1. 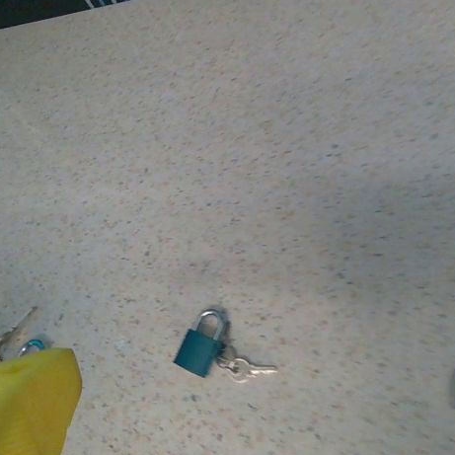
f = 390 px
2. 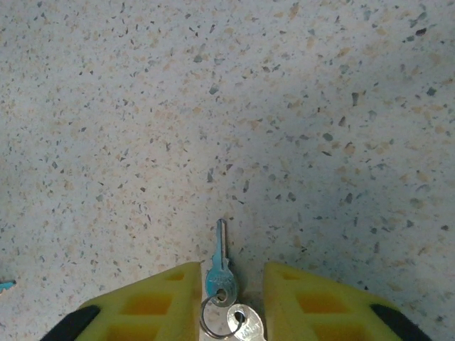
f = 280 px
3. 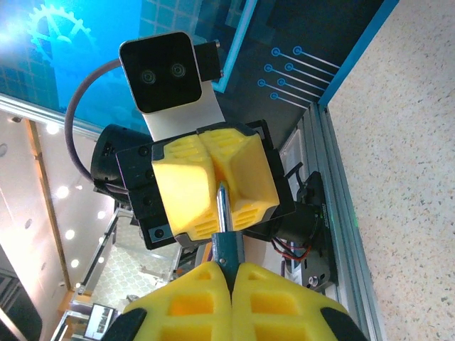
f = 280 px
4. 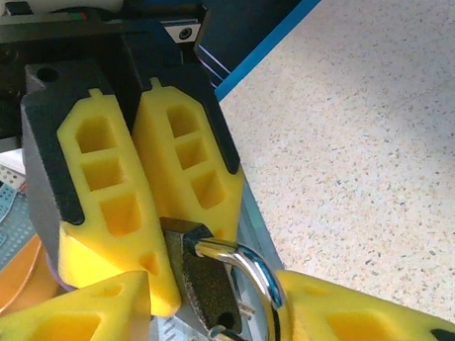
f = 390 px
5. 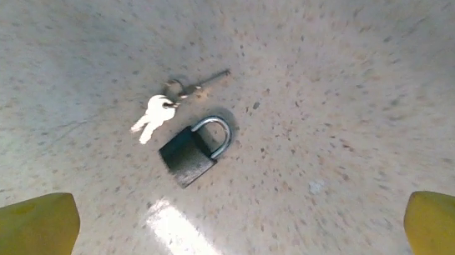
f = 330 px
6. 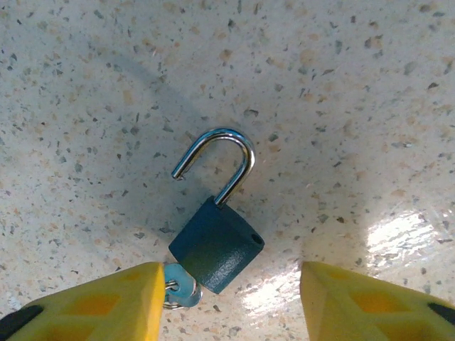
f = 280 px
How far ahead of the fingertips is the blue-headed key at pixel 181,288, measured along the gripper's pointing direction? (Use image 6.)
0.009 m.
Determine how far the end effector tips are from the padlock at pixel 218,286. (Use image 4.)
0.006 m.
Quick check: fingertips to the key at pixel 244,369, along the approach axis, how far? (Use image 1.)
0.112 m.
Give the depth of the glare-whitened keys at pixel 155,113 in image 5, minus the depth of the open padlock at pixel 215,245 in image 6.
0.145 m.
